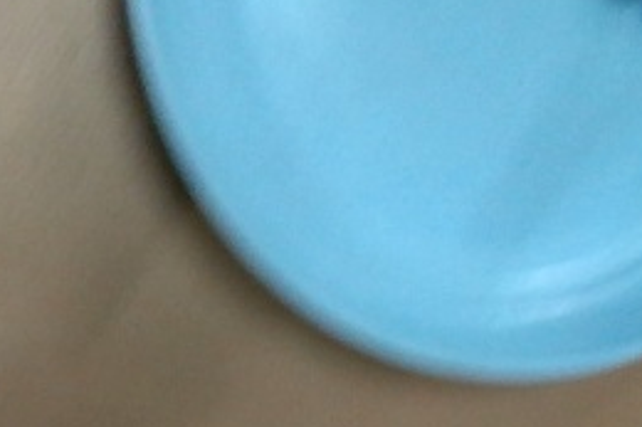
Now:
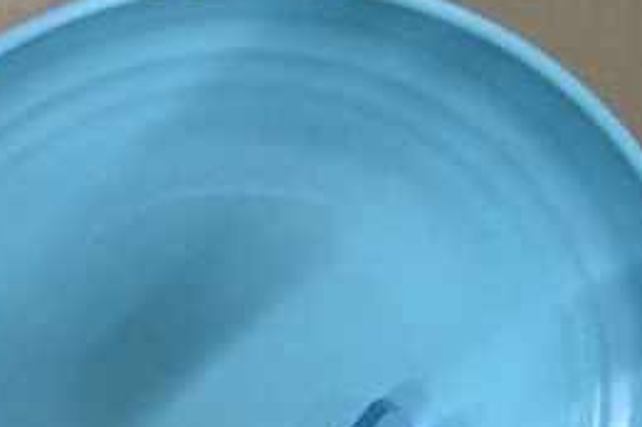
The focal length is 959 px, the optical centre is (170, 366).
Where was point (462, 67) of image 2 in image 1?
out of view
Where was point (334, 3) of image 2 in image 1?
out of view
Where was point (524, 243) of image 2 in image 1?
out of view
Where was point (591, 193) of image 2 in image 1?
out of view
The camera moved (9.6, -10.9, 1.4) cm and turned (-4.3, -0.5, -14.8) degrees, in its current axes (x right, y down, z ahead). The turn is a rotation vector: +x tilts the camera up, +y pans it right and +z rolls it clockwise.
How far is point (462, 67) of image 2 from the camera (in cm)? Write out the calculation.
In image 1: out of view, so can't triangulate
Depth ≈ 17.8 cm
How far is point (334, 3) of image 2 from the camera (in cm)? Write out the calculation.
In image 1: out of view, so can't triangulate
Depth ≈ 16.8 cm
